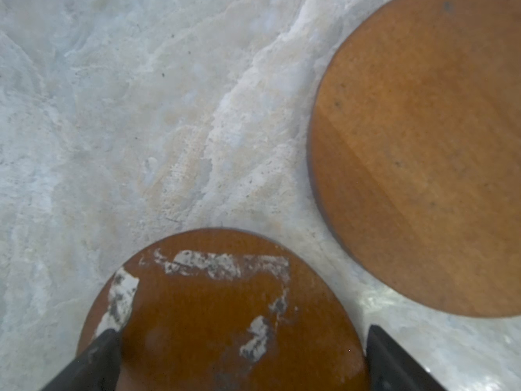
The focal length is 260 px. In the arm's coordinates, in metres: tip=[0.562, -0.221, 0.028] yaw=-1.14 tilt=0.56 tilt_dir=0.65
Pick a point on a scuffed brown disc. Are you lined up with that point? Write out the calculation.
Scuffed brown disc: pixel (190, 376)
Going straight down, the gripper lands at: (235, 345)
Gap right in the image ≈ -0.015 m
Gap up in the image ≈ -0.009 m
Image right, in the arm's axes = (cos(yaw), sin(yaw)) = (cos(-1.14), sin(-1.14)) = (0.418, -0.909)
Image up, in the arm's axes = (-sin(yaw), cos(yaw)) = (0.909, 0.418)
Move = gap right · image right + gap up · image up = -0.015 · (0.418, -0.909) + (-0.009) · (0.909, 0.418) = (-0.014, 0.010) m
Target = tip + move = (0.562, -0.221) + (-0.014, 0.010) = (0.548, -0.211) m
Length of the move = √((-0.014)² + 0.010²) = 0.017 m
Lined up (within 0.02 m)? 0.017 < 0.02, so yes
